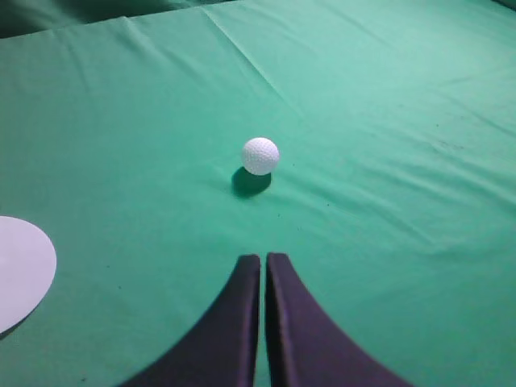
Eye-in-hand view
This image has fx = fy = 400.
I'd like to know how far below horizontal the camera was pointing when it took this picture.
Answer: 49°
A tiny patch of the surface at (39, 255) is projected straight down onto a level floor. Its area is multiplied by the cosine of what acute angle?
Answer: 7°
